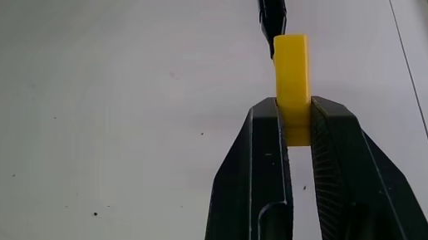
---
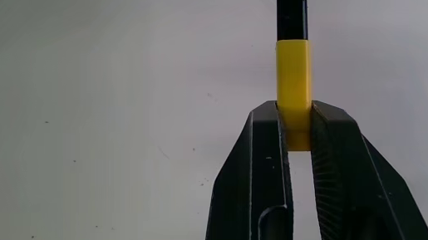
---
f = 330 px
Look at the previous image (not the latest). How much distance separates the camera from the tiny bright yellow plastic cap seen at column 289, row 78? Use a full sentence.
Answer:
The camera sees the tiny bright yellow plastic cap seen at column 289, row 78 at a depth of 9.6 cm.
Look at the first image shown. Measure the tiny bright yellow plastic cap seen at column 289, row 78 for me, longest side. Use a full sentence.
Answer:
At its longest, the tiny bright yellow plastic cap seen at column 289, row 78 measures roughly 3.2 cm.
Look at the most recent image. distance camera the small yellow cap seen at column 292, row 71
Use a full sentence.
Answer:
In camera coordinates, the small yellow cap seen at column 292, row 71 has a depth of 9.4 cm.
